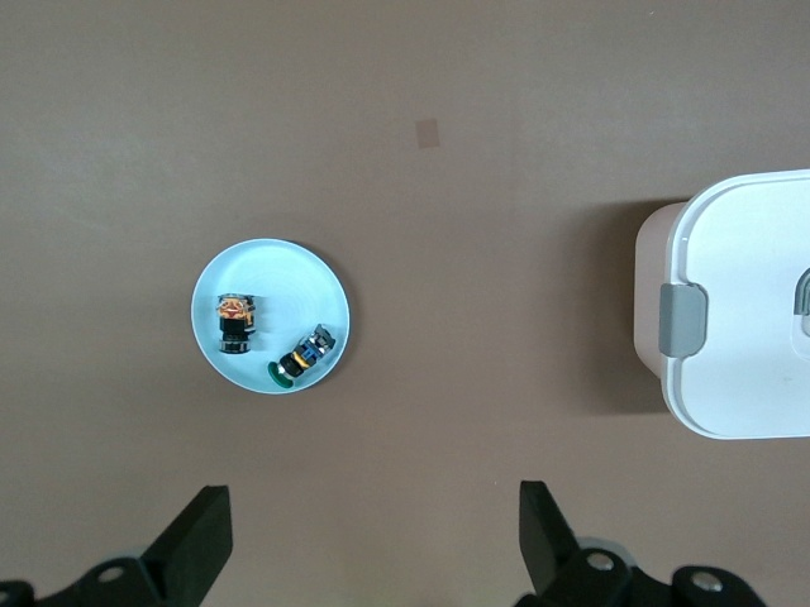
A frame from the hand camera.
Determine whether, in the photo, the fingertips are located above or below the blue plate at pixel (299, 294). Below.
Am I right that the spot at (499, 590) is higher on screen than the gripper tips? No.
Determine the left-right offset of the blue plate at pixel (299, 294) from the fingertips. Left: 12.0 cm.
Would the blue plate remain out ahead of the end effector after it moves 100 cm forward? No.
